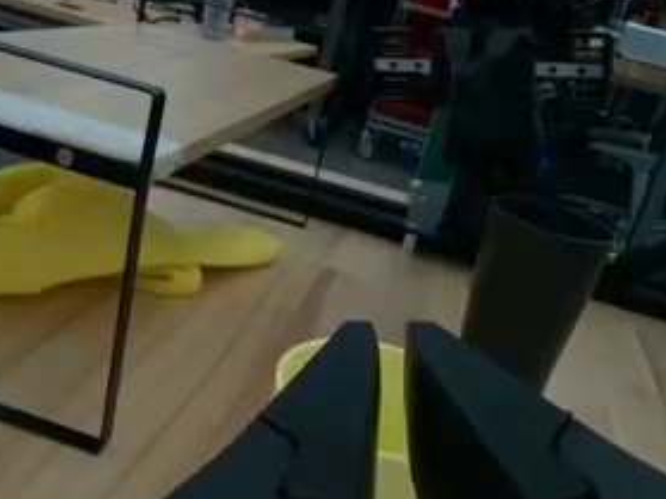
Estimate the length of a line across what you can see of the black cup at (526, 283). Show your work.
Actual span ≈ 6.7 cm
Opposite edges: (479, 260), (581, 311)
Span in pixels = √((581 − 479)² + (311 − 260)²) = 114 px
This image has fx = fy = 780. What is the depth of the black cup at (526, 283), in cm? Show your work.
Depth = focal length × actual span ÷ span in pixels = 780 × 6.7 ÷ 114 = 45.8 cm
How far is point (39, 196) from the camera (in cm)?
49.9
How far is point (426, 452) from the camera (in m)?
0.094
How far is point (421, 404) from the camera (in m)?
0.094
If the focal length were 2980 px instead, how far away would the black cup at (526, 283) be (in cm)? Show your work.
Depth = focal length × actual span ÷ span in pixels = 2980 × 6.7 ÷ 114 = 175.1 cm
